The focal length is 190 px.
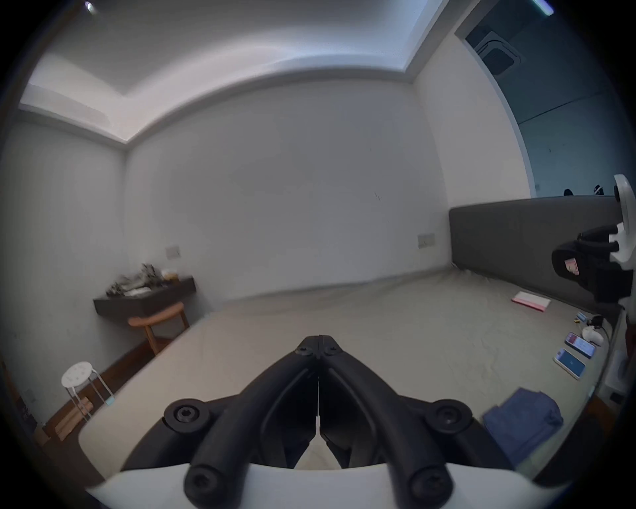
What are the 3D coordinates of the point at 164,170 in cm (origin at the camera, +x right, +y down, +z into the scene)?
(-145.6, -80.4, 126.6)

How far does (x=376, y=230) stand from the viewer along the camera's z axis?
1389mm

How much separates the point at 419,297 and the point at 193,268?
170.6 cm

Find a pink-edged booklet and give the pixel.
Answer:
[531, 300]

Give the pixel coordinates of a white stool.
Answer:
[81,376]

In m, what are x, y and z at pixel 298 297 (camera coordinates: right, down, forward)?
(-0.141, 0.292, 1.287)

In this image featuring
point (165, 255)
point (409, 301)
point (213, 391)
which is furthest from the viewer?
point (165, 255)

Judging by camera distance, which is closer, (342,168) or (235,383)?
(235,383)

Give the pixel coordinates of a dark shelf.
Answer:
(145,300)

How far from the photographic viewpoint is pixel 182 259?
1.373 metres

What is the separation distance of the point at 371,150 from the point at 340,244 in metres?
0.809

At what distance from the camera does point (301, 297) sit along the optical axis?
1.279 m

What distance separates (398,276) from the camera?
4.552ft

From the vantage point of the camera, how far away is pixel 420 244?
55.35 inches

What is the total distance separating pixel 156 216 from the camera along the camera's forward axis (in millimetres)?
1312

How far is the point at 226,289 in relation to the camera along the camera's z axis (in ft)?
4.644

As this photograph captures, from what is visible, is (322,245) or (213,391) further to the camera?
(322,245)

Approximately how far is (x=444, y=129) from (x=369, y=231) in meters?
1.145

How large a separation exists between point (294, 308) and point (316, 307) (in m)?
0.133

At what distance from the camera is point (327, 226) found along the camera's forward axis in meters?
1.378
